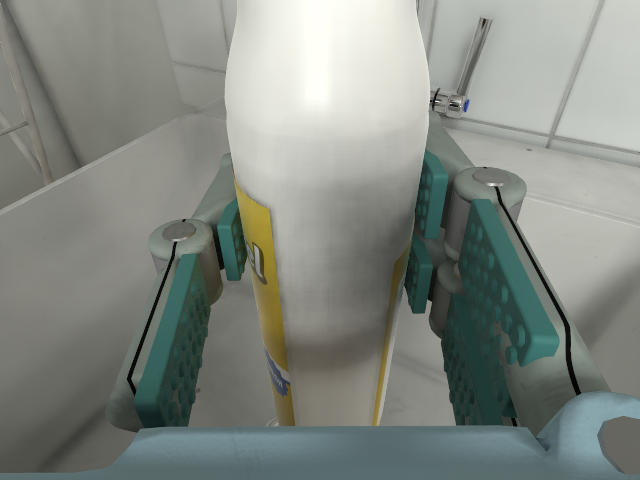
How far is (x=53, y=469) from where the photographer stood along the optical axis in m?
0.509

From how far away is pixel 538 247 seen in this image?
413 millimetres

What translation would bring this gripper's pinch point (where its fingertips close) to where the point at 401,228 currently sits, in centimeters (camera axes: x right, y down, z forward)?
(1.5, 1.1, -4.2)

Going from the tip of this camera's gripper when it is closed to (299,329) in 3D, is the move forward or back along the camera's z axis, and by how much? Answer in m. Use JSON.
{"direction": "back", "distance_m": 0.028}

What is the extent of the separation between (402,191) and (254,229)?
0.032 m

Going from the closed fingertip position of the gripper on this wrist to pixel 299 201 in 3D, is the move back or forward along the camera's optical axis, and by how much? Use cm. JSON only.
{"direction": "back", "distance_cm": 5.4}

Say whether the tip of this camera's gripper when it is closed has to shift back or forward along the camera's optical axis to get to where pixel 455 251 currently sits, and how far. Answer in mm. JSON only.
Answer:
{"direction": "back", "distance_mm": 34}

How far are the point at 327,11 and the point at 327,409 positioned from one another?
107 mm

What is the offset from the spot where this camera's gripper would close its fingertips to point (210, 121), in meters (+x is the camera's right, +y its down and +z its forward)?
(-0.151, -0.148, 0.426)

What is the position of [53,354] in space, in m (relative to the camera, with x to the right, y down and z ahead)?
(-0.312, 0.134, 0.480)

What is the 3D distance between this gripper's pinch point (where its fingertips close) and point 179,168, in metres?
0.488

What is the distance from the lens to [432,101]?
439 mm

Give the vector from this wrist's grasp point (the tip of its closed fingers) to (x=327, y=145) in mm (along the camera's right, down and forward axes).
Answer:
(-1, -3, -61)

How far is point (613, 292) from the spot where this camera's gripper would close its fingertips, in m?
0.387

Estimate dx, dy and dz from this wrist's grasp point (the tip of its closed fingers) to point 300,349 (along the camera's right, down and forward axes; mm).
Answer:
(-8, 42, -23)

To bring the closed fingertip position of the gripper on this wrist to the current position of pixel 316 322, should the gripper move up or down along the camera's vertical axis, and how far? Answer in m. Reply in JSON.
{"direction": "down", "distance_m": 0.033}

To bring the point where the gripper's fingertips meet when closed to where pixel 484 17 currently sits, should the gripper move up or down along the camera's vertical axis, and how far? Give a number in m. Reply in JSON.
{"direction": "up", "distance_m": 0.192}

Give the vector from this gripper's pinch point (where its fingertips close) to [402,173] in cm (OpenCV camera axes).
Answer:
(1.3, 0.1, -5.3)

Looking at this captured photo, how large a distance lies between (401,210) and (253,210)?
0.030m

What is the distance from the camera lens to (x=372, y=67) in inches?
2.63
